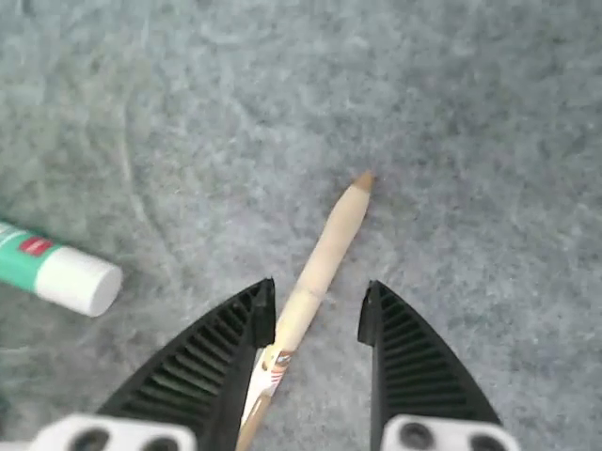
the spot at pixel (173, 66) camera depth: 0.16 m.
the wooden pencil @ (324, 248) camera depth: 0.15 m.
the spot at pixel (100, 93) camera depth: 0.16 m.
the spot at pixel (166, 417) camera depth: 0.08 m.
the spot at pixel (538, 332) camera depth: 0.15 m.
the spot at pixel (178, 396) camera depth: 0.09 m.
